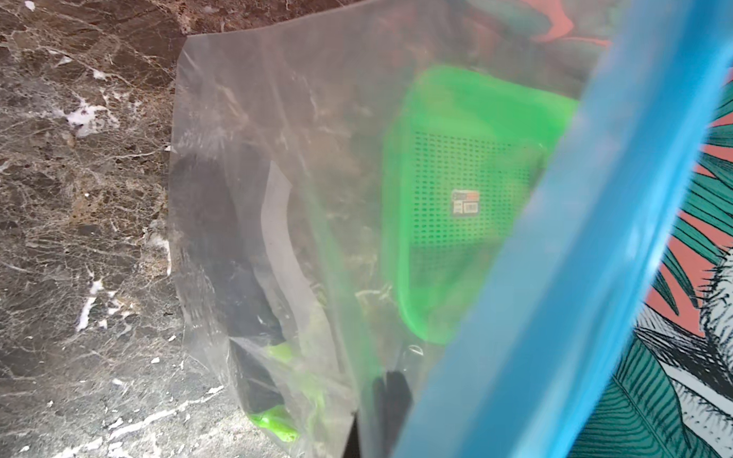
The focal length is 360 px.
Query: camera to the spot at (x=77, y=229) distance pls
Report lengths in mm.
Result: 304
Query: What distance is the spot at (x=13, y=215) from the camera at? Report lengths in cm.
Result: 28.6
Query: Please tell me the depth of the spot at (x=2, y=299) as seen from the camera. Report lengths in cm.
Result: 28.9
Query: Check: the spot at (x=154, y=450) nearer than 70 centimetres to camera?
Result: yes
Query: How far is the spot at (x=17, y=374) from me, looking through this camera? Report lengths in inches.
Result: 11.7
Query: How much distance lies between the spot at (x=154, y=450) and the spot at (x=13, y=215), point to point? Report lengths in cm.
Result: 21.7
